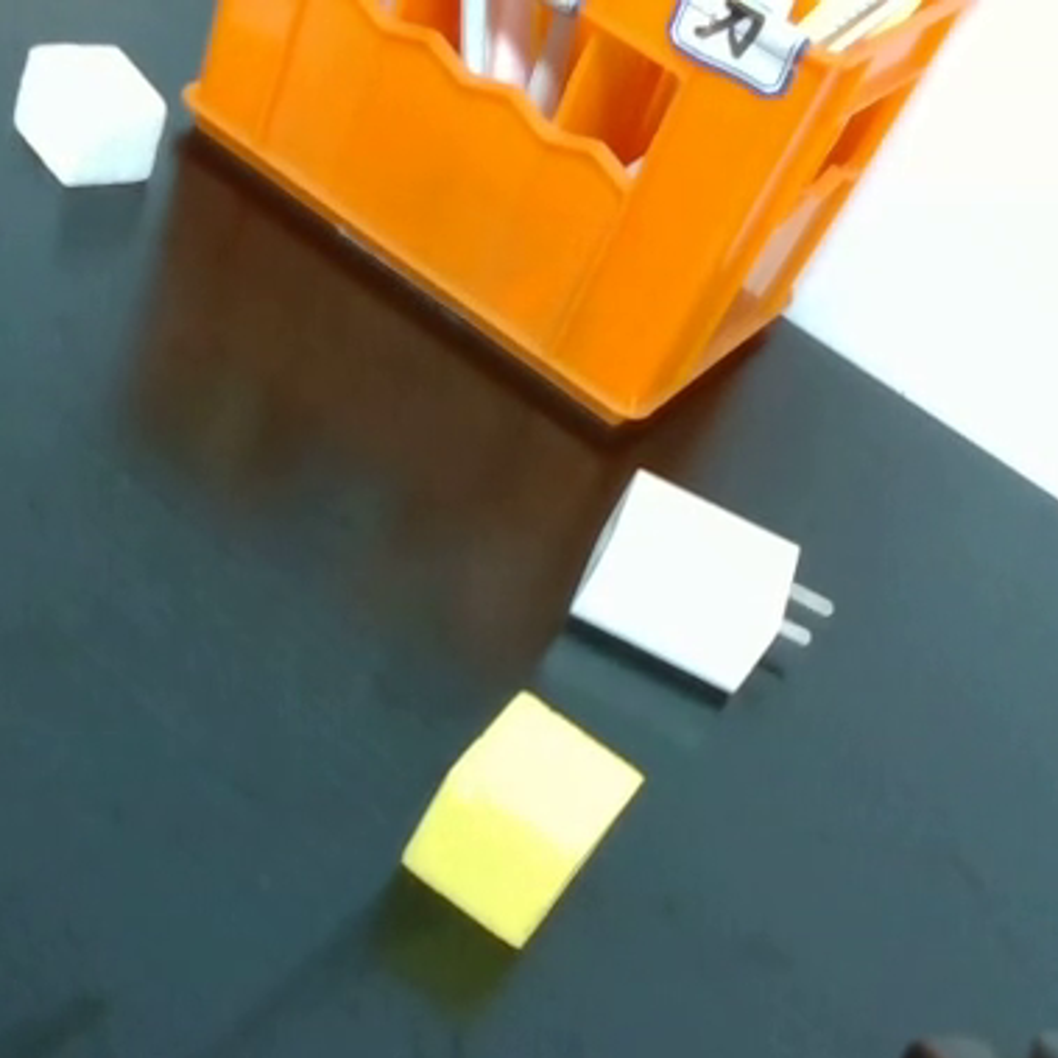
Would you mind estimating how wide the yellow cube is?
0.037 m
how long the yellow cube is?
0.051 m
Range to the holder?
0.544 m
